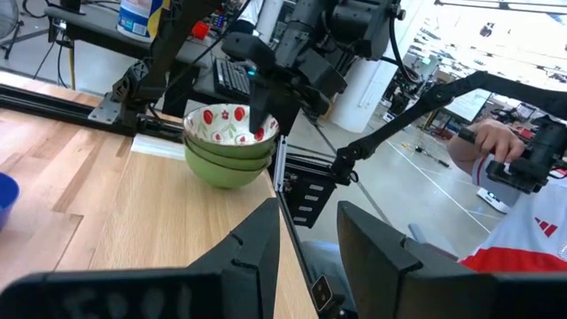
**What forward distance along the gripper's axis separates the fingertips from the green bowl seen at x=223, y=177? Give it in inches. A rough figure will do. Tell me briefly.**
9 inches in the pointing direction.

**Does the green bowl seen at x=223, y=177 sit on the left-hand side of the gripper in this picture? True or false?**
true

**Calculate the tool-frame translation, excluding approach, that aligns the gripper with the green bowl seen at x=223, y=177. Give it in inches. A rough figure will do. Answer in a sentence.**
The gripper should go 3 inches left and 3 inches down.

